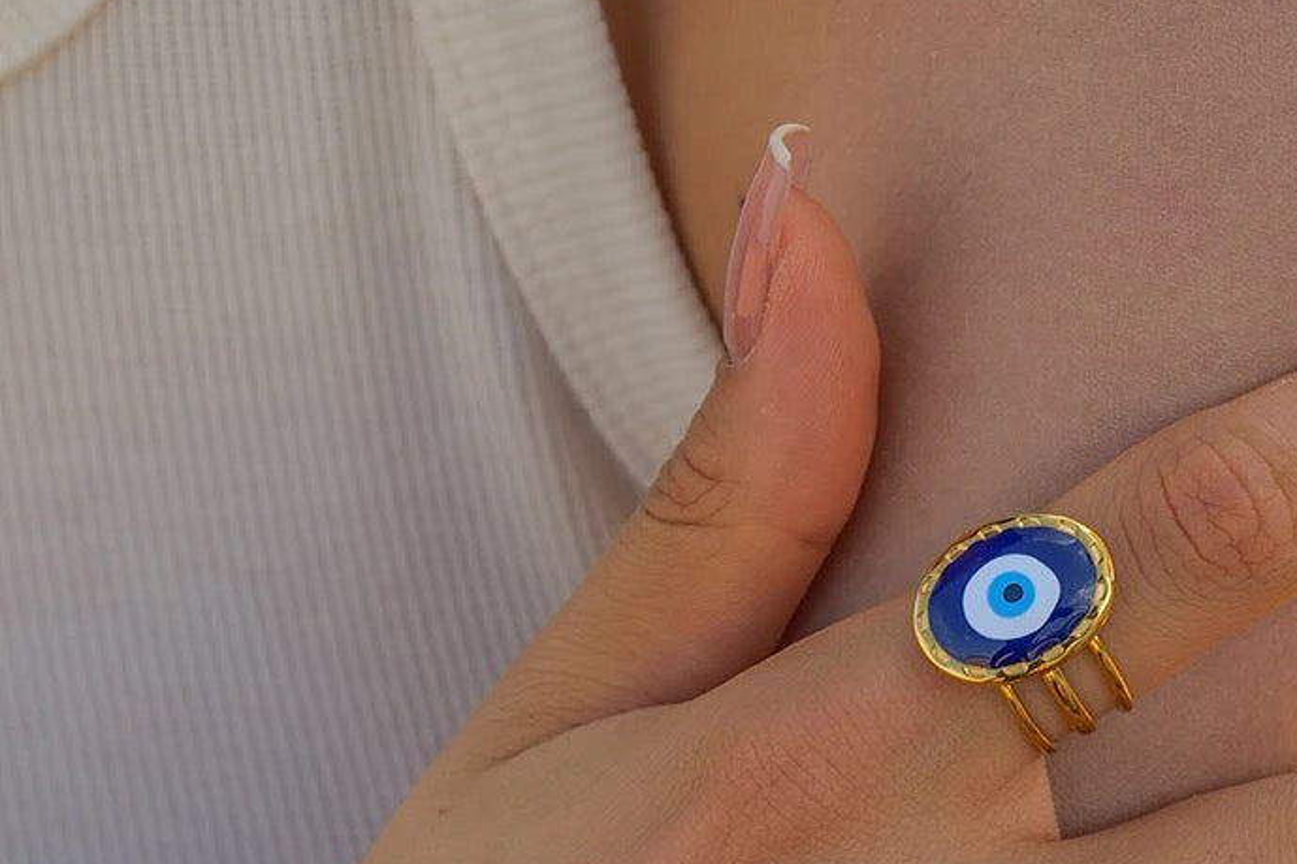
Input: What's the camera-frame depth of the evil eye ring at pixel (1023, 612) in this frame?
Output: 32.0 cm
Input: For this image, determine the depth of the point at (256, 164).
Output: 40.0 cm
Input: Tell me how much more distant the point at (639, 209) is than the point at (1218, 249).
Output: 6.0 cm
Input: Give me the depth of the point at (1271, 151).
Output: 33.4 cm
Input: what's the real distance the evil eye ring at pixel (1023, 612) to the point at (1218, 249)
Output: 4.4 cm
